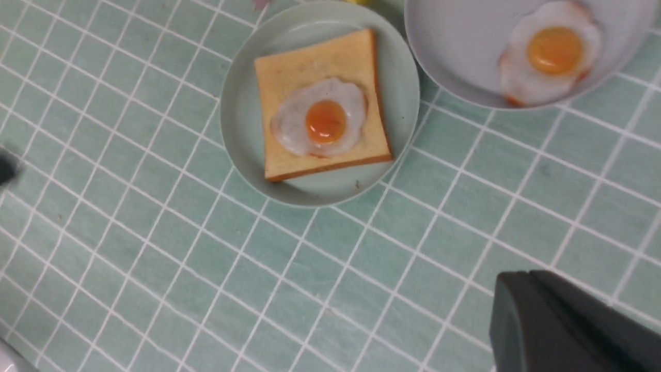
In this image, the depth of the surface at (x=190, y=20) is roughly 487mm.
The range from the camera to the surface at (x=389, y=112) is 416mm.
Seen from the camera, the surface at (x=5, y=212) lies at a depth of 533mm.
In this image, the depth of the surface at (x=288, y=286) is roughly 428mm.
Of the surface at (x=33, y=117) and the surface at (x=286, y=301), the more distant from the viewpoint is the surface at (x=33, y=117).
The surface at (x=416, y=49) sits 398mm from the camera.
